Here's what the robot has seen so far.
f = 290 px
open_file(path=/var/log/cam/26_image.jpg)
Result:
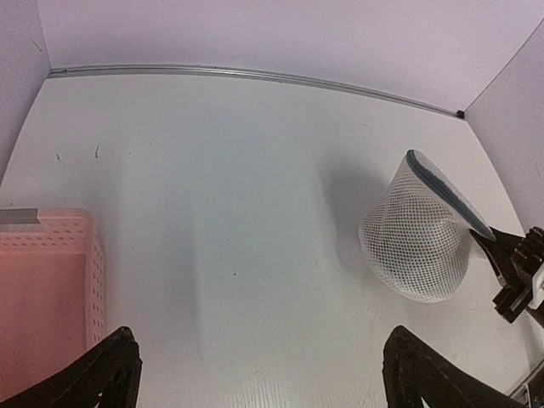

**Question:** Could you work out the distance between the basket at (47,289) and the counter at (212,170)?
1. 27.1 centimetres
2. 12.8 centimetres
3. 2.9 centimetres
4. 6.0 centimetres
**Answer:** 1. 27.1 centimetres

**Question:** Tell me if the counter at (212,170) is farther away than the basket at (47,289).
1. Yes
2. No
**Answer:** 1. Yes

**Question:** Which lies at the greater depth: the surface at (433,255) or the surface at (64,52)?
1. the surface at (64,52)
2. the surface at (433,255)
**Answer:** 1. the surface at (64,52)

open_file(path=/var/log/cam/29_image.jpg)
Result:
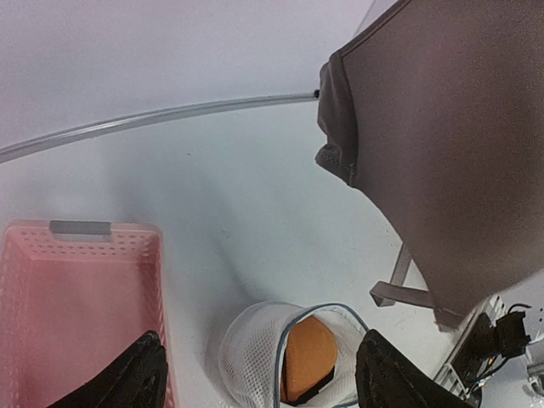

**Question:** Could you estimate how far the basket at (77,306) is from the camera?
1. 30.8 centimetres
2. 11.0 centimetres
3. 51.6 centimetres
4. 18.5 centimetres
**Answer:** 1. 30.8 centimetres

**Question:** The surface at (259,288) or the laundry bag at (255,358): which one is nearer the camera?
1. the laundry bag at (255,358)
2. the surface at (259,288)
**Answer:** 1. the laundry bag at (255,358)

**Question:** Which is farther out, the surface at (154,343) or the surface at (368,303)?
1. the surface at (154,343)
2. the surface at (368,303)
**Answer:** 2. the surface at (368,303)

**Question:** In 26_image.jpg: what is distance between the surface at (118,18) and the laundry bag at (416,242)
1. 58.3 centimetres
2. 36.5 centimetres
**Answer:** 1. 58.3 centimetres

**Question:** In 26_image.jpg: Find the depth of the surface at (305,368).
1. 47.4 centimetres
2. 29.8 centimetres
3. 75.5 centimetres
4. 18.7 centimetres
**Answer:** 2. 29.8 centimetres

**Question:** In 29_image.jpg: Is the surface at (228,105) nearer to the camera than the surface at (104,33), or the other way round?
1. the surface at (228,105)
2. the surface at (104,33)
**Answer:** 2. the surface at (104,33)

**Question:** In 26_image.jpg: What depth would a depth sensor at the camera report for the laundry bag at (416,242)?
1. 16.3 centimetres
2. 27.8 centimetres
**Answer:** 2. 27.8 centimetres

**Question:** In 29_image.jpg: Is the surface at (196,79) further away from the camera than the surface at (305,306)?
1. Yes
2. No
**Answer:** 1. Yes

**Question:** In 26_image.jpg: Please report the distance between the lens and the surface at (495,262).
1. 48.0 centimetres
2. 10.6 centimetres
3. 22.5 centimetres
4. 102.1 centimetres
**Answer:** 3. 22.5 centimetres

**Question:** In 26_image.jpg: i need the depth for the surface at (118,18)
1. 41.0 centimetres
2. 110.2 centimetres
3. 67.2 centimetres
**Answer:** 1. 41.0 centimetres

